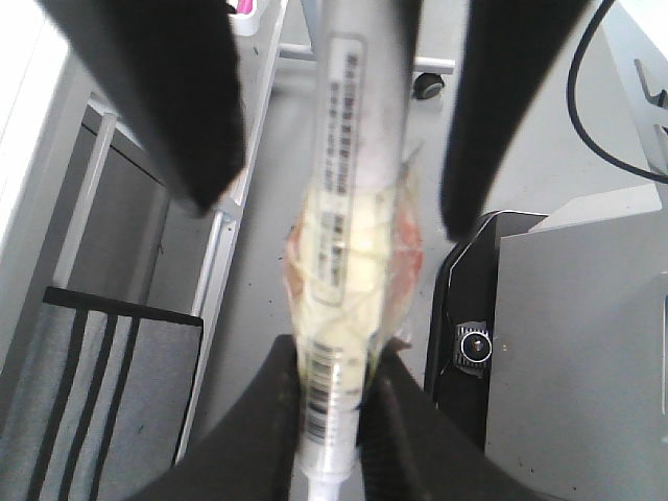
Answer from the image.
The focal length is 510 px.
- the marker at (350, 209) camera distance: 0.078 m
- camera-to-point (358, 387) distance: 0.095 m
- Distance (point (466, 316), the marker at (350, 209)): 0.860 m
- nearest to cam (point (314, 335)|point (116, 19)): point (116, 19)
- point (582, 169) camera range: 1.081 m
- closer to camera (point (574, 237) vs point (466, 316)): point (574, 237)
